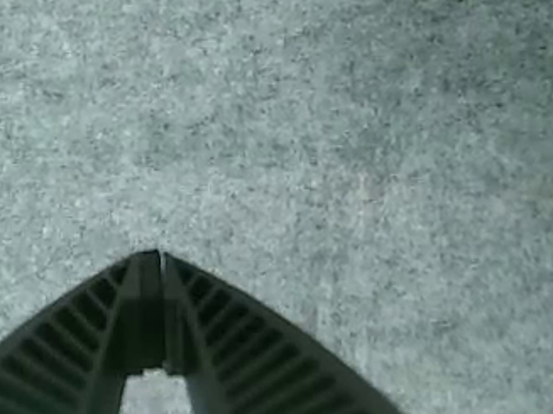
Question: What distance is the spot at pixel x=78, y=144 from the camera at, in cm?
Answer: Roughly 26.5 cm from the viewpoint.

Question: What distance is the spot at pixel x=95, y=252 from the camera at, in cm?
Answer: Roughly 26.8 cm from the viewpoint.

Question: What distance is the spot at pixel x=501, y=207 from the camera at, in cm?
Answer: Roughly 25.3 cm from the viewpoint.

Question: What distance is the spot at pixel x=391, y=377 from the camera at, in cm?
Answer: Roughly 26.2 cm from the viewpoint.

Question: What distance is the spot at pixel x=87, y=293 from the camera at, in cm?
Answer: Roughly 11.9 cm from the viewpoint.

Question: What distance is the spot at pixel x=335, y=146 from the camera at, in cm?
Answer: Roughly 25.5 cm from the viewpoint.

